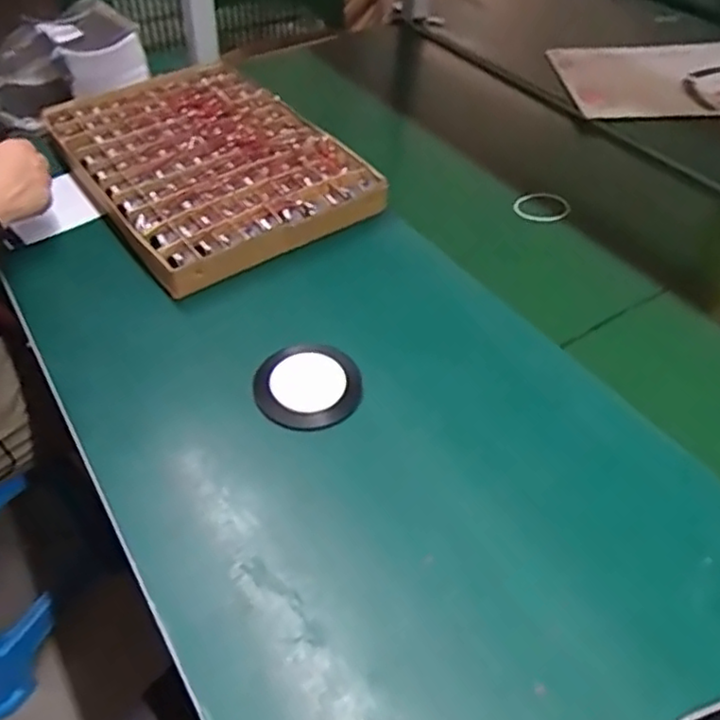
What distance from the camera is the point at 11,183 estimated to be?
0.680 metres

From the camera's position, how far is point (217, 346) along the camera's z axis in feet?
2.266

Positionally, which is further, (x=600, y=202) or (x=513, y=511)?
(x=600, y=202)

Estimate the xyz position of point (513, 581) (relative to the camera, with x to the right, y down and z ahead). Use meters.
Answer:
(0.115, 0.166, 0.516)

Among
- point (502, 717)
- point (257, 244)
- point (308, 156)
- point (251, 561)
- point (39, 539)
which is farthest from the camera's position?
point (39, 539)

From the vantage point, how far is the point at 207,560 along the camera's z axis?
0.509m

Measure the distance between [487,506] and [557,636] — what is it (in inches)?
4.25

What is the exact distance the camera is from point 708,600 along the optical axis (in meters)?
0.506

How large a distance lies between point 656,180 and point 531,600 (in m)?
0.771

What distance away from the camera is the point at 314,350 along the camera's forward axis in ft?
2.128

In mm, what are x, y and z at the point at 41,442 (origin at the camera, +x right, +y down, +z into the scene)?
(-402, 104, 821)

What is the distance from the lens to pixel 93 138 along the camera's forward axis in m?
0.851

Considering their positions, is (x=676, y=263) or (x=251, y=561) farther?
(x=676, y=263)

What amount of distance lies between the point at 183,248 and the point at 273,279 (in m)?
0.102

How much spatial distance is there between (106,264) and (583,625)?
58.1cm

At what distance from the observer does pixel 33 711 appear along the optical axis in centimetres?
113.8

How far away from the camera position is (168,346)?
0.693 m

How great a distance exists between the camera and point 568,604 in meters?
0.506

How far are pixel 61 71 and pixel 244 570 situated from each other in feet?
2.621

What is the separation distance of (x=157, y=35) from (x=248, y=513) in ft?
4.780

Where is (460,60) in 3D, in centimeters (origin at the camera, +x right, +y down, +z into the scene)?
(19.2, -57.6, 127.3)

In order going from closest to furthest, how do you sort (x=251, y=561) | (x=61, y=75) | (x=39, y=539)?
1. (x=251, y=561)
2. (x=61, y=75)
3. (x=39, y=539)

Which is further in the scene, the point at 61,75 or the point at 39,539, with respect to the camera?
the point at 39,539
